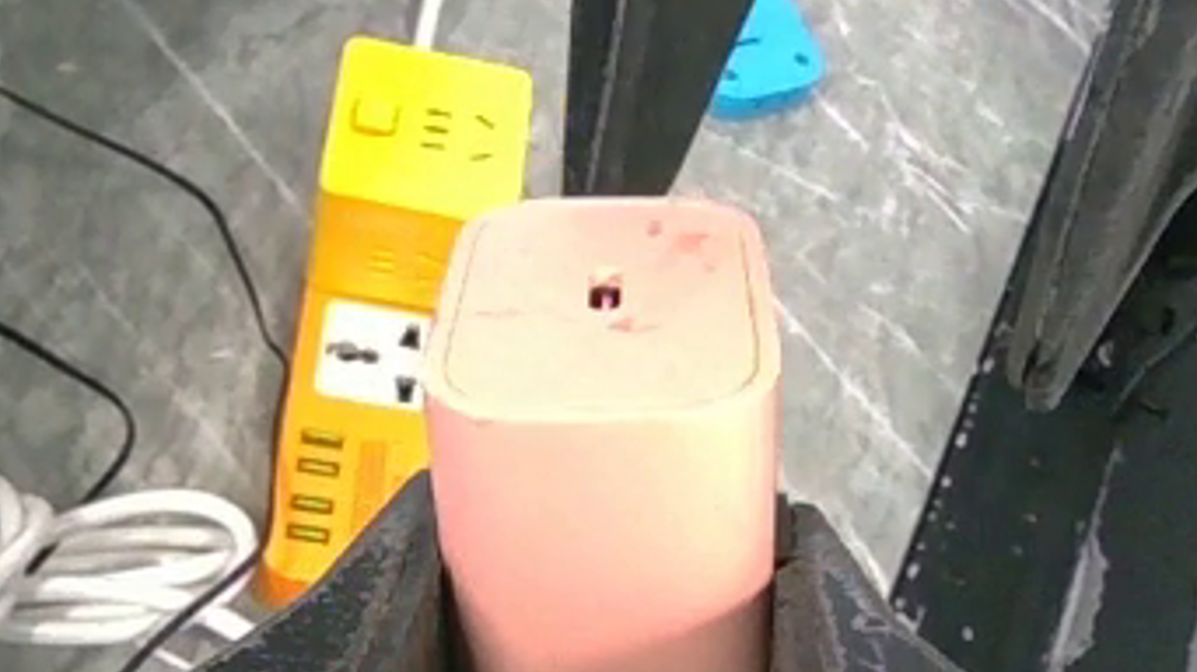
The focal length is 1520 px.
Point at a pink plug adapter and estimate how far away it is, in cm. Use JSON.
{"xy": [603, 369], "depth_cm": 11.3}
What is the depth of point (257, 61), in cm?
56.1
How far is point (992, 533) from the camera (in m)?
0.570
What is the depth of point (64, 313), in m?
0.492
